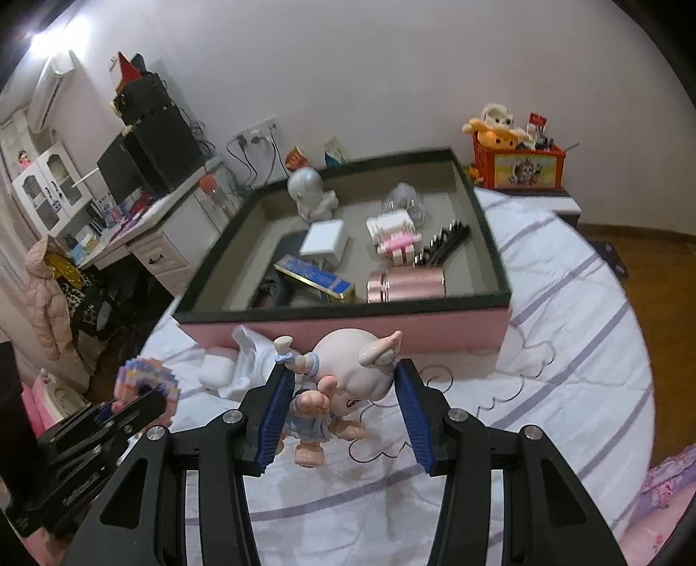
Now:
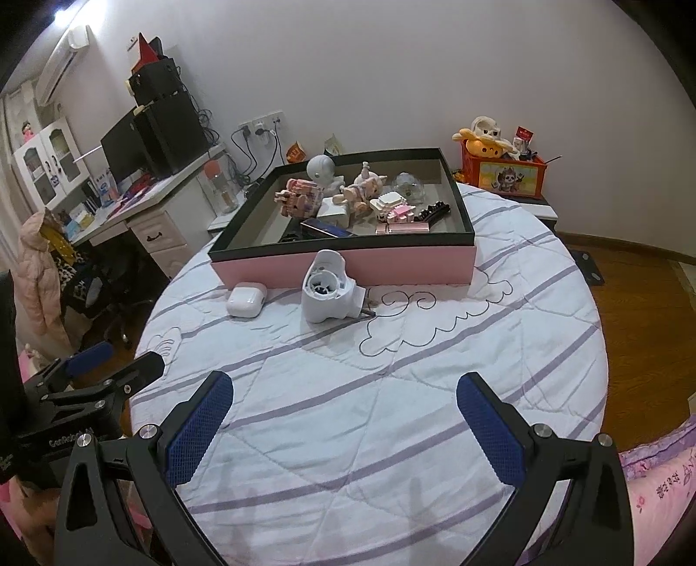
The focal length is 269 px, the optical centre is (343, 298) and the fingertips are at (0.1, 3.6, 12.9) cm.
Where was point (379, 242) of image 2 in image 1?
[375, 310]
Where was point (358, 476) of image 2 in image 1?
out of view
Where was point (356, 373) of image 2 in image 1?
[343, 484]
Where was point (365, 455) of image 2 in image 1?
out of view
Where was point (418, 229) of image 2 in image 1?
[428, 282]
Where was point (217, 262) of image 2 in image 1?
[184, 324]
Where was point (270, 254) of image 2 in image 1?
[238, 320]
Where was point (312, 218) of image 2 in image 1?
[293, 258]
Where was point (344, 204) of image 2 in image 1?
[333, 235]
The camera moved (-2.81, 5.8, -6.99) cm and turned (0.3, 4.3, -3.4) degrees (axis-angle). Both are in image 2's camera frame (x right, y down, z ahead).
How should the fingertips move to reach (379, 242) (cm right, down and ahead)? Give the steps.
Same point in image 1: (375, 310)
Lens distortion: small
Corrected for the turn = (375, 310) rotated by (-0.3, -4.3, 3.4) degrees = (354, 313)
Disparity in y = 313 - 242 = 71 px
Pixels from centre = 313 - 298 = 15 px
Depth = (focal length × move down - pixels from centre × move ahead) / disparity = (269 × 5.8 - 15 × (-6.99)) / 71 = (1560.2 - (-104.85)) / 71 = 1665.05 / 71 = 23.5 cm
Right of the camera = (x - centre x) × depth / focal length = (379 - 343) × 23.5 / 269 = 3.1 cm
Down from the camera = (y - centre y) × depth / focal length = (242 - 298) × 23.5 / 269 = -4.9 cm
From the fingertips = (right, down, depth) - fingertips = (3.1, -4.9, 23.5) - (0.1, 3.6, 12.9) = (3.0, -8.5, 10.6) cm
Is that point where the fingertips would close? no
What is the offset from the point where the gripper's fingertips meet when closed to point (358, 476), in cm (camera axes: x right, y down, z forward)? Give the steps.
Same point in image 1: out of view, so can't triangulate
Depth ≈ 15.4 cm
Right of the camera ≈ 1.0 cm
Down from the camera ≈ 12.0 cm
From the fingertips = (right, down, depth) - fingertips = (1.0, 12.0, 15.4) - (0.1, 3.6, 12.9) = (0.9, 8.4, 2.5) cm
Is that point where the fingertips would close? no
